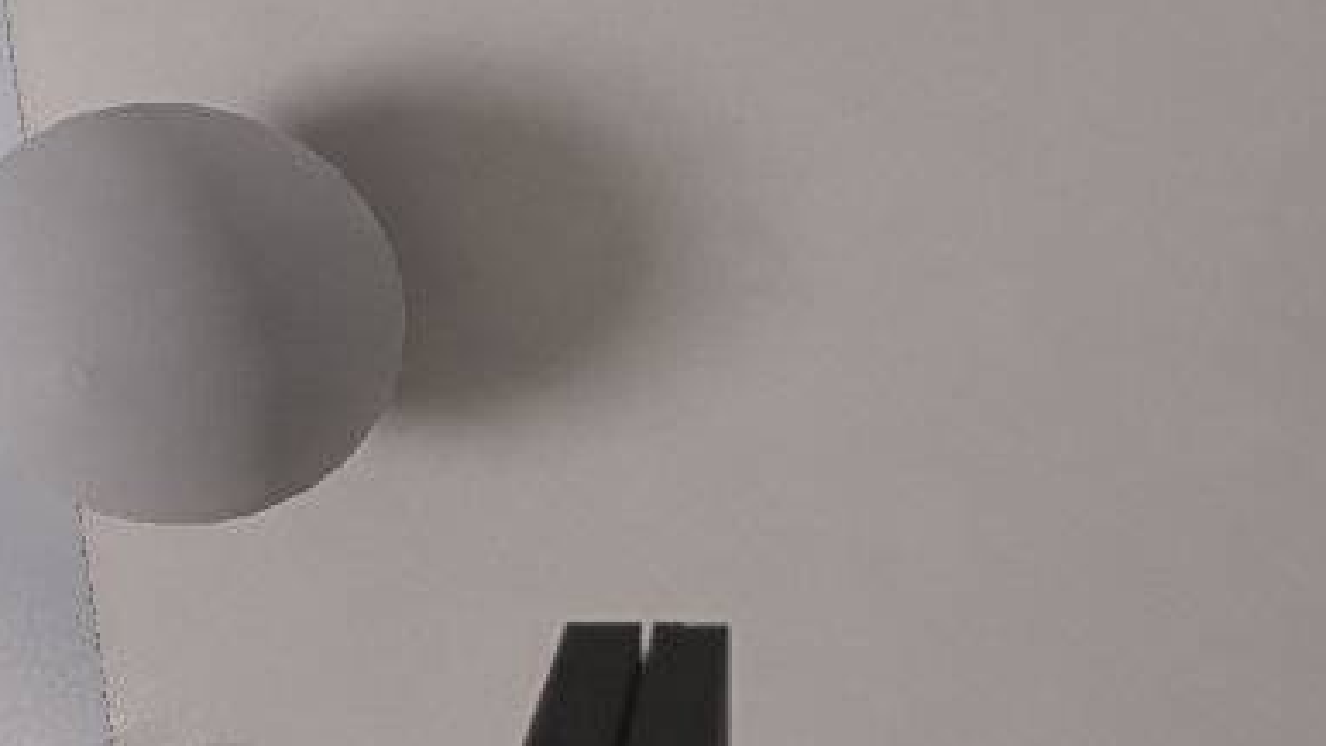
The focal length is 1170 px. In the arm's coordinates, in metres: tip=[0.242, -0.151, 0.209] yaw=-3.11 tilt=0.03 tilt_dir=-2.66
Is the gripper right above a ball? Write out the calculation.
Ball: at (170, 314)
Spot straight below the gripper: (709, 337)
Offset right in the image ≈ -0.059 m
Offset up in the image ≈ 0.018 m
Image right, in the arm's axes = (cos(yaw), sin(yaw)) = (cos(-3.11), sin(-3.11)) = (-1.000, -0.032)
Image up, in the arm's axes = (-sin(yaw), cos(yaw)) = (0.032, -1.000)
Move = offset right * image right + offset up * image up = -0.059 * (-1.000, -0.032) + 0.018 * (0.032, -1.000) = (0.060, -0.016) m
Goal = tip + move = (0.242, -0.151) + (0.060, -0.016) = (0.302, -0.167) m
Distance to move = sqrt(0.060^2 + (-0.016)^2) = 0.062 m
Lined up (within 0.02 m)? 0.062 >= 0.02, so no
